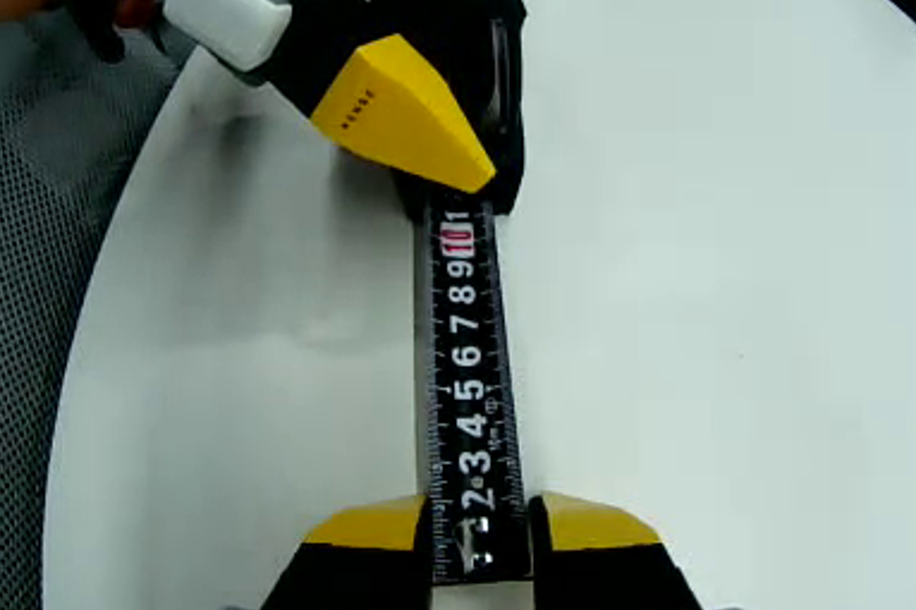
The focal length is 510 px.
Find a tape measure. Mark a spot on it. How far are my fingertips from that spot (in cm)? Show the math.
Where the fingertips would meet: at (482, 490), depth ≈ 12.5 cm
Tape measure: at (477, 496), depth ≈ 11.2 cm
Forward = object depth - fingertip depth = 11.2 - 12.5 = -1.3 cm
Right of the fingertips ≈ -0.2 cm
Down from the fingertips ≈ -0.5 cm
Total distance = √(forward² + right² + down²) = √((-1.3)² + (-0.2)² + (-0.5)²) = 1.4 cm
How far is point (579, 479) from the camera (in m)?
0.127
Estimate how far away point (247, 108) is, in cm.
22.1
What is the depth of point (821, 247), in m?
0.164
